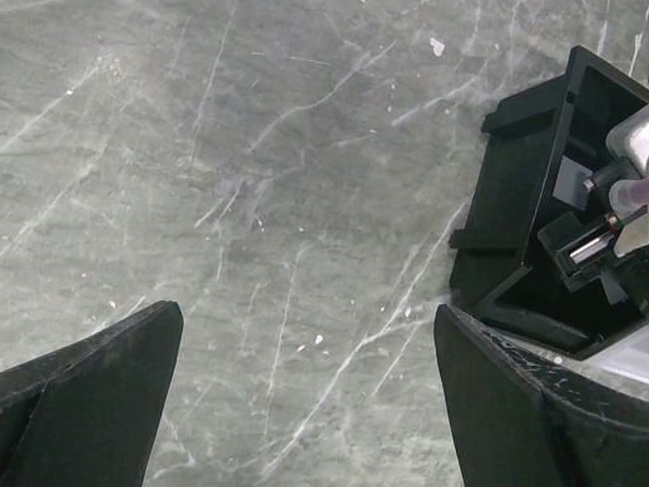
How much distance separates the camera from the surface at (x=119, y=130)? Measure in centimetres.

27.7

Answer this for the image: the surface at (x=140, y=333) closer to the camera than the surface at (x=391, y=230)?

yes

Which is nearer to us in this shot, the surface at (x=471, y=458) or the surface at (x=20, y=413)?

surface at (x=20, y=413)

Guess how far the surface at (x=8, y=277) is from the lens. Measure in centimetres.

25.7

